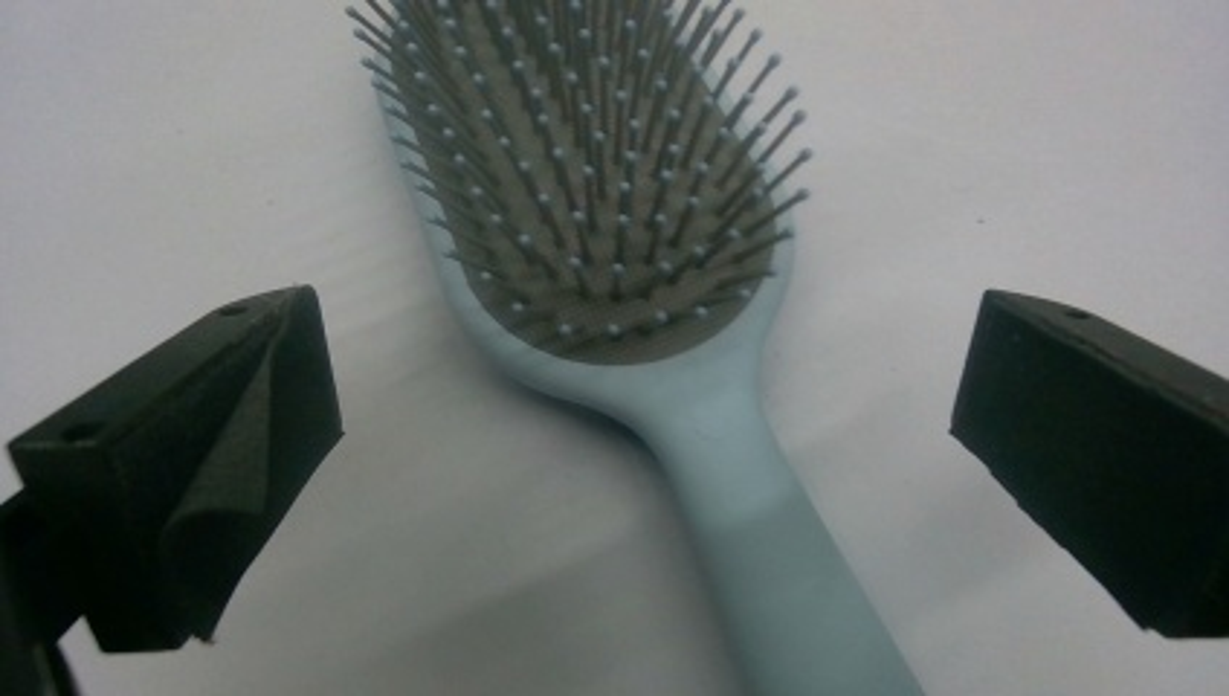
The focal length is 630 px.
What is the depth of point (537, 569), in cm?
12.0
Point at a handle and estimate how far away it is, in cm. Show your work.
Position in the image: (813, 645)
Opposite edges: (715, 591), (823, 531)
Size in the image = √((823 − 715)² + (591 − 531)²) = 124 px
Physical size ≈ 2.0 cm
Distance from the camera = focal length × physical size ÷ size in the image = 630 × 2.0 ÷ 124 = 10.2 cm
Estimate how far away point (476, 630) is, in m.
0.12
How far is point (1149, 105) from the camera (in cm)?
15.8
